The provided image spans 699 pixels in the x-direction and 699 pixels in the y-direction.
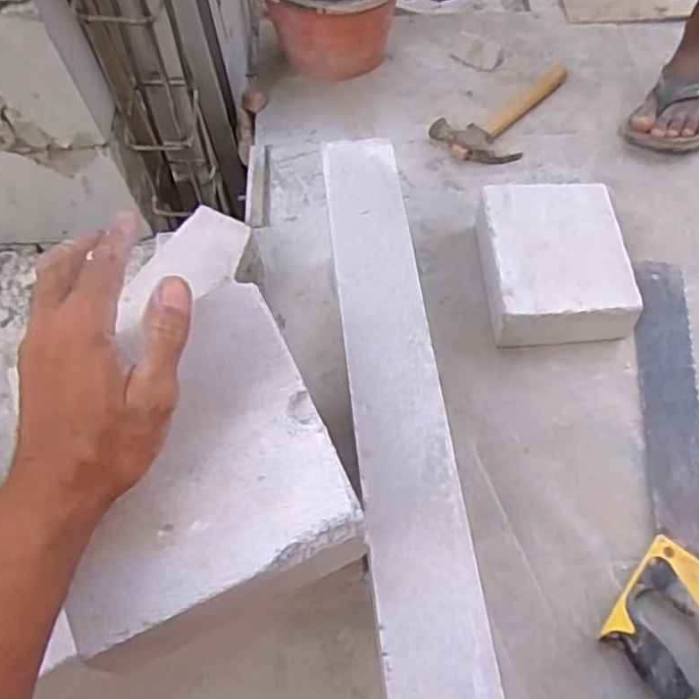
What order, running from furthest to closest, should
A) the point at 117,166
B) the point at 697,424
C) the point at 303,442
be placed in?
the point at 117,166, the point at 697,424, the point at 303,442

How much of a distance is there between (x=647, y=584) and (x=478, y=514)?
170 mm

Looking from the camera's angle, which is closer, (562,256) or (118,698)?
(118,698)

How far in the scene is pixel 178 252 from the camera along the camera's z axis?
0.767m

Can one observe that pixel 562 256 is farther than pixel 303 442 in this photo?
Yes

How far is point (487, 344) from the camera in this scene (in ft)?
2.554

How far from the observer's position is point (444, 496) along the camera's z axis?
1.658 ft

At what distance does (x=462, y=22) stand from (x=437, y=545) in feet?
2.932

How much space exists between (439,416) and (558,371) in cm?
27.8

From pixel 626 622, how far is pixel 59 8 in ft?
2.695

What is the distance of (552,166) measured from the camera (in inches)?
36.51

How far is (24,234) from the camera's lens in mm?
1021

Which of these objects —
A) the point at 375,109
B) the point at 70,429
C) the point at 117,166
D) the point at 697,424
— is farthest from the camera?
the point at 375,109

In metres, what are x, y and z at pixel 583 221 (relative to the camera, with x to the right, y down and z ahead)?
(0.277, -0.151, 0.777)

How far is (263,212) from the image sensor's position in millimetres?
899

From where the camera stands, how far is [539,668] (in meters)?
0.612

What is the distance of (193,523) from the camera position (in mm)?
397

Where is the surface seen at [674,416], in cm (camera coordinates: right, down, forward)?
(35.9, 7.4, 72.4)

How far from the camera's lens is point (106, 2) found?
0.734 metres

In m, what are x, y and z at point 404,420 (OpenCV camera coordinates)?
(0.045, 0.056, 0.540)

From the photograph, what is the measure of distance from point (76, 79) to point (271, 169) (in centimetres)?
26.3

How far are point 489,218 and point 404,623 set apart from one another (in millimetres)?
489

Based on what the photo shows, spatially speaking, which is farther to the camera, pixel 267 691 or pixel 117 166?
pixel 117 166
